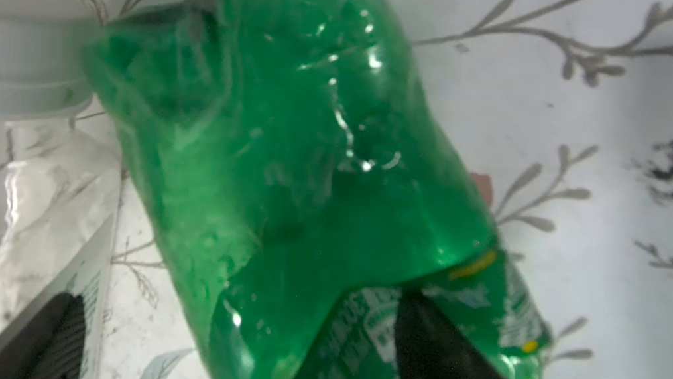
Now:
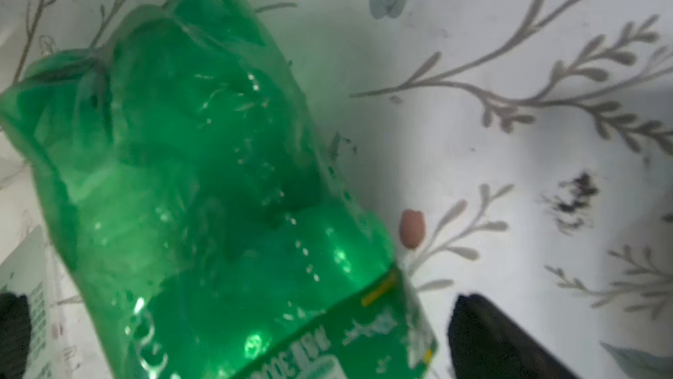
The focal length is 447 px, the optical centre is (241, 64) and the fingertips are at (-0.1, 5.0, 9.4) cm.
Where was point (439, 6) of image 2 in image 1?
out of view
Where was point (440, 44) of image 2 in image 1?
out of view
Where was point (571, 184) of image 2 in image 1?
[668, 147]
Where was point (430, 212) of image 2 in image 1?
[499, 176]
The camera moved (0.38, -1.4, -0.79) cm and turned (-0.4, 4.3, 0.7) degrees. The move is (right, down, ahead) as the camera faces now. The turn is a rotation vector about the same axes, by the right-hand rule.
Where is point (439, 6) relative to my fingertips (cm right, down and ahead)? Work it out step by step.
In image 1: out of view, so can't triangulate
Estimated depth ≈ 11.5 cm
Right of the camera = (x − centre x) × depth / focal length = (439 − 241) × 11.5 / 447 = 5.1 cm
Down from the camera = (y − centre y) × depth / focal length = (6 − 64) × 11.5 / 447 = -1.5 cm
From the fingertips = (right, down, depth) − fingertips = (5.1, -1.5, 11.5) − (-0.1, 5.0, 9.4) = (5.2, -6.5, 2.1) cm
Between the fingers? no
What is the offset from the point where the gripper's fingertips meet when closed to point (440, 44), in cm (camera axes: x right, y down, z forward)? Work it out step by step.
In image 1: out of view, so can't triangulate
Estimated depth ≈ 11.7 cm
Right of the camera = (x − centre x) × depth / focal length = (440 − 241) × 11.7 / 447 = 5.2 cm
Down from the camera = (y − centre y) × depth / focal length = (44 − 64) × 11.7 / 447 = -0.5 cm
From the fingertips = (right, down, depth) − fingertips = (5.2, -0.5, 11.7) − (-0.1, 5.0, 9.4) = (5.3, -5.5, 2.3) cm
Between the fingers? no
